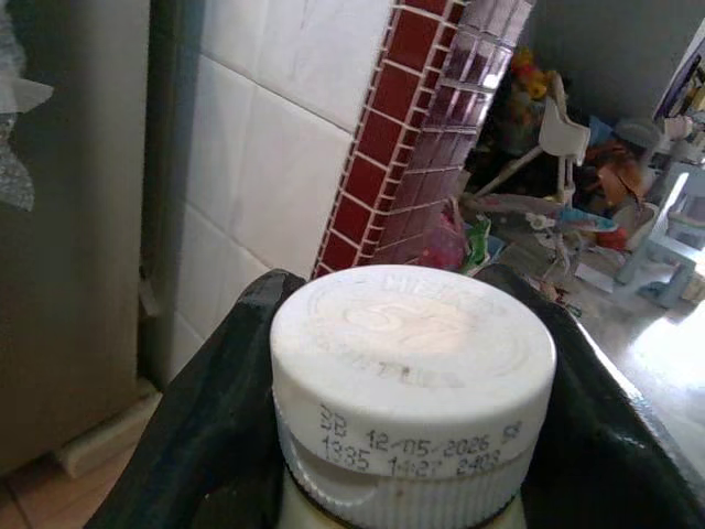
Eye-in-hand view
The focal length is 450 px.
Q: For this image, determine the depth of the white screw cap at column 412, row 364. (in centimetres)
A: The camera is 5.9 centimetres from the white screw cap at column 412, row 364.
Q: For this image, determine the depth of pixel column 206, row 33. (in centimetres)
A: The camera is 58.1 centimetres from pixel column 206, row 33.
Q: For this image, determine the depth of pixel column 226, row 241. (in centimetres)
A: The camera is 69.6 centimetres from pixel column 226, row 241.
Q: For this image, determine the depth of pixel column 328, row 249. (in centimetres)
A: The camera is 53.2 centimetres from pixel column 328, row 249.
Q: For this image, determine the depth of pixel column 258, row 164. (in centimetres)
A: The camera is 59.9 centimetres from pixel column 258, row 164.
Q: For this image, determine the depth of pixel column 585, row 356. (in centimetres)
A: The camera is 6.4 centimetres from pixel column 585, row 356.
